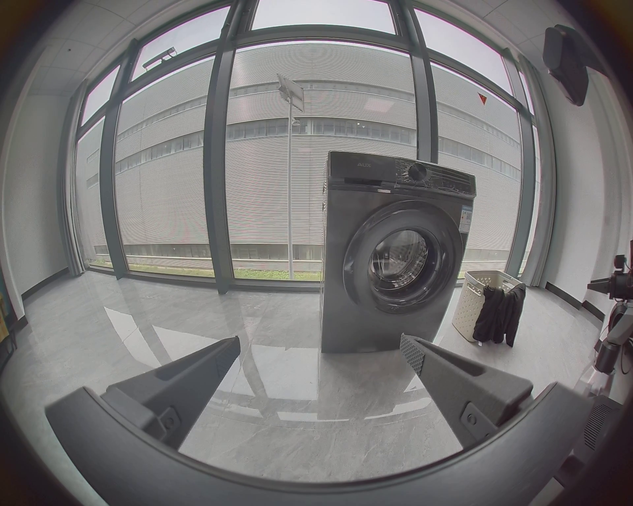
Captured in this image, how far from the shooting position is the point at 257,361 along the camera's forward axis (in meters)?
0.676

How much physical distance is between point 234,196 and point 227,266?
0.535m

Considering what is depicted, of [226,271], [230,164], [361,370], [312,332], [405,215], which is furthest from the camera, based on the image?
[226,271]

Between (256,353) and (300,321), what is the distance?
31.9 cm

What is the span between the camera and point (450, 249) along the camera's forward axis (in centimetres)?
56.6

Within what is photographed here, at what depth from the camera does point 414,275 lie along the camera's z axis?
0.643 meters

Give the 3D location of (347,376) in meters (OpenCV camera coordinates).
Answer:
(0.134, 0.519, 0.618)

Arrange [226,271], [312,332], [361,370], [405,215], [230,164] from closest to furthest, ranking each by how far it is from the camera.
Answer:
[405,215], [361,370], [312,332], [230,164], [226,271]

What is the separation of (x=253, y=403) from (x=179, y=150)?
5.610ft

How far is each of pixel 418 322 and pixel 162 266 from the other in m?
2.066

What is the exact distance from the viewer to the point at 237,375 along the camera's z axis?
592mm

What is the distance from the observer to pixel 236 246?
49.48 inches

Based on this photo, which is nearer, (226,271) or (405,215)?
(405,215)

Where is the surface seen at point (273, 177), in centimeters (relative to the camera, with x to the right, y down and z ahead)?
(-29.2, -52.6, 110.7)

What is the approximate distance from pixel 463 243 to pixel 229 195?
1.413 meters

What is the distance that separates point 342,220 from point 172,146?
153.9cm

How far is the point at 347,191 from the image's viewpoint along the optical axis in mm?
506

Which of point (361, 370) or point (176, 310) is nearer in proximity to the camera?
point (361, 370)

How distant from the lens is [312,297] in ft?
4.003

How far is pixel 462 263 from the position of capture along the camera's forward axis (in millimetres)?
1311

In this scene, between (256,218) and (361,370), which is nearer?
(361,370)

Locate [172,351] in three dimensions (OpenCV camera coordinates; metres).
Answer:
(-0.726, 0.502, 0.632)

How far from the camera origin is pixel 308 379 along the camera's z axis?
0.607 meters
